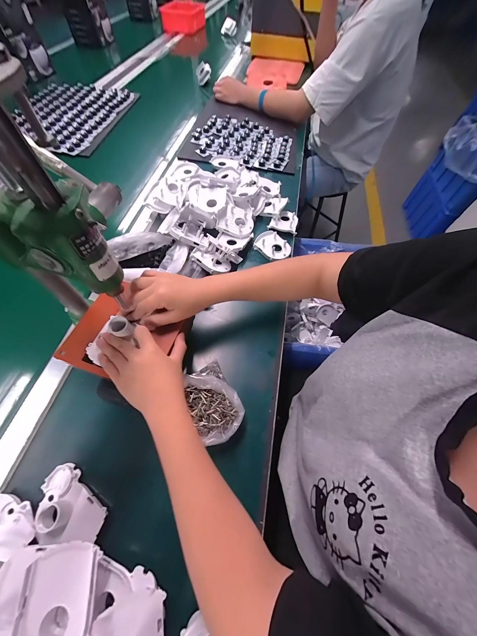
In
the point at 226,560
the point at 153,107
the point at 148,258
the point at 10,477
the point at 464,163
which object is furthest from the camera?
the point at 153,107

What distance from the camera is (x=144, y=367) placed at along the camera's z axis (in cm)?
28.8

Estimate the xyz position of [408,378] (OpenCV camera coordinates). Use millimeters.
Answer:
(161, 57, 219)

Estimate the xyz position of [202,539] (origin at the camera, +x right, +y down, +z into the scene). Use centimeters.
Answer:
(-3.5, 21.2, 22.2)

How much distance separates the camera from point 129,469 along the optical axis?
1.105 ft

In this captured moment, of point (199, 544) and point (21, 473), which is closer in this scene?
point (199, 544)

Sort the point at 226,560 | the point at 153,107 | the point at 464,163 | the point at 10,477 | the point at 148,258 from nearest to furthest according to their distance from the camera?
the point at 226,560
the point at 10,477
the point at 148,258
the point at 464,163
the point at 153,107

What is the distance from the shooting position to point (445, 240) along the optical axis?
237 mm

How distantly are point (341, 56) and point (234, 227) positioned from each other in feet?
2.05

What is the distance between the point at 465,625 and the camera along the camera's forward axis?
0.13 metres

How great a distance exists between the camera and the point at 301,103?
0.77 meters

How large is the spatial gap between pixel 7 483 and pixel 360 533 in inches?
16.84

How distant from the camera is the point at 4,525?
0.891ft

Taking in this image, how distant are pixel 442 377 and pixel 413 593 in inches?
5.95

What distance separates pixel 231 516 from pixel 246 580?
0.155ft

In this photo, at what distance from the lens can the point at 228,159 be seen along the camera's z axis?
0.68 metres

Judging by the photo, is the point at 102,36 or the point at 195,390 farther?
the point at 102,36

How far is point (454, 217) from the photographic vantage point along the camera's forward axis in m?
1.15

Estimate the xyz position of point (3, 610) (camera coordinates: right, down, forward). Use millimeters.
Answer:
(-236, 294, 232)

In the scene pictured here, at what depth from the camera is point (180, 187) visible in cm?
55.2

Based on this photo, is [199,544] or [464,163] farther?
[464,163]

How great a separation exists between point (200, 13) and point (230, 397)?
1922 mm

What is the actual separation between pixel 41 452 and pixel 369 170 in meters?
1.35
